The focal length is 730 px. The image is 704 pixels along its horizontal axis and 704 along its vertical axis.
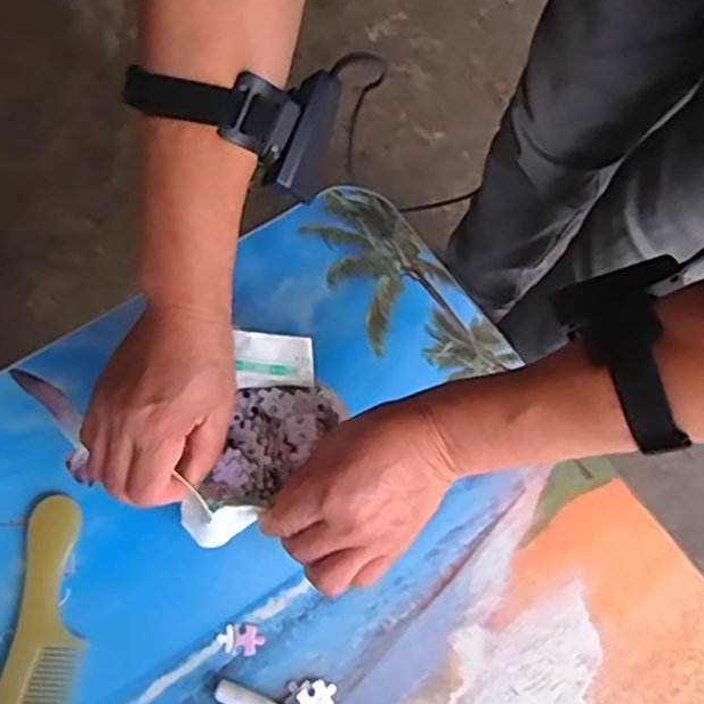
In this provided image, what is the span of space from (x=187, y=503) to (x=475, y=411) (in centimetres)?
18.6

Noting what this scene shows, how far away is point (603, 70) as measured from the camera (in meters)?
0.65

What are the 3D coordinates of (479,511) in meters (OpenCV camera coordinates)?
(0.089, 0.112, 0.512)

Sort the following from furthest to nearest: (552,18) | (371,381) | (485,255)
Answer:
(485,255)
(552,18)
(371,381)

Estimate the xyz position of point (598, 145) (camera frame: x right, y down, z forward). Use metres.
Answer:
(0.233, -0.195, 0.711)

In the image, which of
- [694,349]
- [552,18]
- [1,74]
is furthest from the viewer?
[1,74]

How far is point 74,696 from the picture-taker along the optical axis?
0.44 metres

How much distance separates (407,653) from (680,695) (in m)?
0.18

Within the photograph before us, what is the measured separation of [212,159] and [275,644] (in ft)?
0.99

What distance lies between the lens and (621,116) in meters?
0.67

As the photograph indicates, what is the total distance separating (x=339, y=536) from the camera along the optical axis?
406mm

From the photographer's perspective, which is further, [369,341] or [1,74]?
[1,74]

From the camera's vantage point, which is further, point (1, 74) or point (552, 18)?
point (1, 74)

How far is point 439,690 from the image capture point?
461 millimetres

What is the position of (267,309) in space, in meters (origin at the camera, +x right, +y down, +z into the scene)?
(-0.065, -0.032, 0.560)

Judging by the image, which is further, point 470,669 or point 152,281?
point 470,669

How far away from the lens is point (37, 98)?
118.0 centimetres

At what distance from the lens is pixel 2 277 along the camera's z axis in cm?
106.9

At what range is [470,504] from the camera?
20.16 inches

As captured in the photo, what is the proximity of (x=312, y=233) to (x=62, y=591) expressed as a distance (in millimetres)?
324

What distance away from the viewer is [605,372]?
0.37 m

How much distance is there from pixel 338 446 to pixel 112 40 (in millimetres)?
1064

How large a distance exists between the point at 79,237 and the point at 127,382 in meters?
0.78
